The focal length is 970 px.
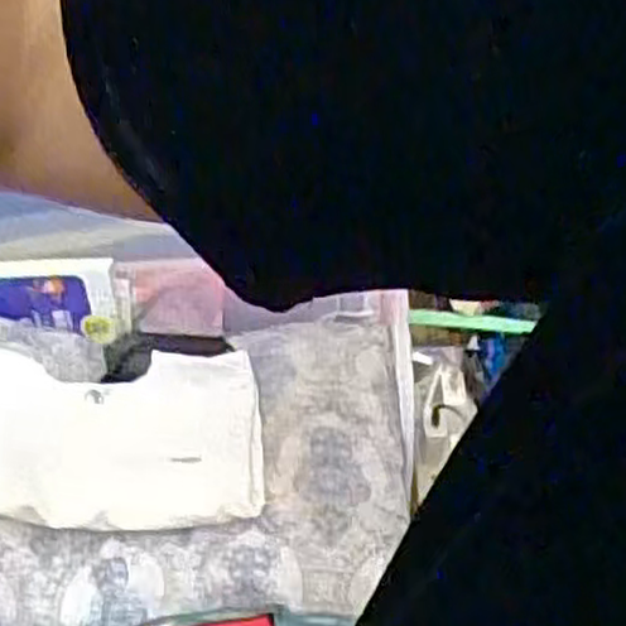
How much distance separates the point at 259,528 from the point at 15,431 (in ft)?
0.828

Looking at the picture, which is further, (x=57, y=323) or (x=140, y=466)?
(x=57, y=323)

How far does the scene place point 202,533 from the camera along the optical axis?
0.915 metres

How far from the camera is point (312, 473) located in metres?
0.930

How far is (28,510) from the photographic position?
0.893 meters

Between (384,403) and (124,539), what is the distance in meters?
0.284

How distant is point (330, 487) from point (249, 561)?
101 millimetres

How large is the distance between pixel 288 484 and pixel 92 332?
30.5 centimetres

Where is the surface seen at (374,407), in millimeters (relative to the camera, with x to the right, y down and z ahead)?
(61, 94, 972)

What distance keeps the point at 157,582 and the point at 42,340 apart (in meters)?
0.298

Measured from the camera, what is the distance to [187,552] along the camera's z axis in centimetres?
91.3

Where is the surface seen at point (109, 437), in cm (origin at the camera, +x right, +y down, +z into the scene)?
(-20.0, 12.2, 95.0)

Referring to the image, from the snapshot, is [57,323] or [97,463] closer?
[97,463]

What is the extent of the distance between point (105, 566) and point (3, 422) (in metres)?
0.169

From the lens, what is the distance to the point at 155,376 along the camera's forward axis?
985 mm

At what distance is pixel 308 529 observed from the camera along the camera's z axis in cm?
89.8

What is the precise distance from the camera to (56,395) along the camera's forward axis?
975 millimetres

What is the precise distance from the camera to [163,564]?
0.912m

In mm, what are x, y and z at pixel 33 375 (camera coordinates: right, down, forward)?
(-285, 64, 985)

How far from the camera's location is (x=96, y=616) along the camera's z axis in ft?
2.950
